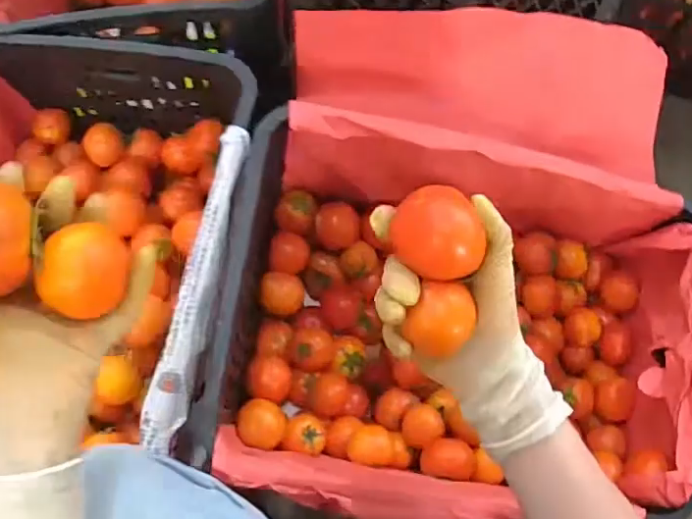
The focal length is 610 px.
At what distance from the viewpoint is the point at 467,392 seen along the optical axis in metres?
0.396

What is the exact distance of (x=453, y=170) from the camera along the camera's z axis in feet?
2.065

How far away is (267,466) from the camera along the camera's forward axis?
0.466m

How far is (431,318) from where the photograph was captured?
1.270ft

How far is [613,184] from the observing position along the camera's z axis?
1.933 ft

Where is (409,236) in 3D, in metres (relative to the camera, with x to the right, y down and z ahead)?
(0.039, -0.015, 0.369)

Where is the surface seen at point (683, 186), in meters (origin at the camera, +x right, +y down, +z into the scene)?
(0.556, -0.135, 0.881)

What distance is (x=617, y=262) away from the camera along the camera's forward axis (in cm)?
72.5

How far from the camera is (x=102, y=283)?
267 millimetres

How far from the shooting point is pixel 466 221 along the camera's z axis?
1.195 ft

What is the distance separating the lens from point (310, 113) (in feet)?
1.819
